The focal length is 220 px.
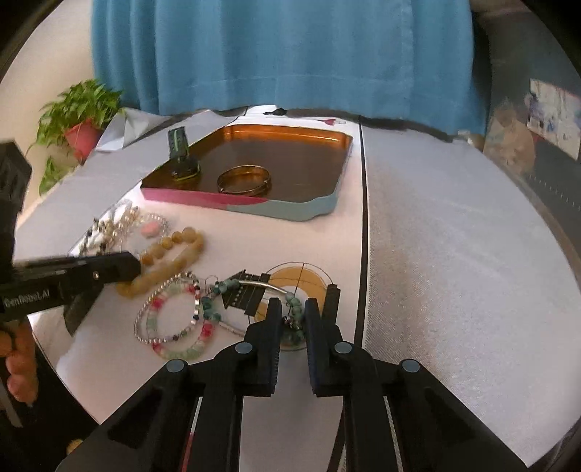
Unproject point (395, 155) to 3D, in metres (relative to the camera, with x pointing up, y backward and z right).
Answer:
(0.149, -0.320, 0.173)

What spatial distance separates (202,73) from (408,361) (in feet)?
2.559

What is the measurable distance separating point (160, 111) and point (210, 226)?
66.1 cm

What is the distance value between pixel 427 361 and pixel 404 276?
6.6 cm

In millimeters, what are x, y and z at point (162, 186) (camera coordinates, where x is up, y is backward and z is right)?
(79, -258, -173)

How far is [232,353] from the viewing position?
0.072 m

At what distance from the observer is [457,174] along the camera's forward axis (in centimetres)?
27.9

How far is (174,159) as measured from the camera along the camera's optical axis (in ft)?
0.802

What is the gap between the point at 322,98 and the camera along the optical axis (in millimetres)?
450

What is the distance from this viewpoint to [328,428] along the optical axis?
0.082 metres

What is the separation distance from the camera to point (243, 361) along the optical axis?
7.0cm

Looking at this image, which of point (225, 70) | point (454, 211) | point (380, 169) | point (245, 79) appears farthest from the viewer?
point (245, 79)

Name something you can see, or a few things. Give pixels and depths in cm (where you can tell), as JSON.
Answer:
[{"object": "pink-and-green beaded bracelet", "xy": [174, 320]}, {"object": "white table cover", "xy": [454, 254], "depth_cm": 16.0}]

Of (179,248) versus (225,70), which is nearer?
(179,248)

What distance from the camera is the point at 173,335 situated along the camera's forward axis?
4.66 inches

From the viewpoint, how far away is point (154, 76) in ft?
1.559

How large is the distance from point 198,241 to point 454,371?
0.211 m

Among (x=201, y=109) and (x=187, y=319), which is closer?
(x=187, y=319)
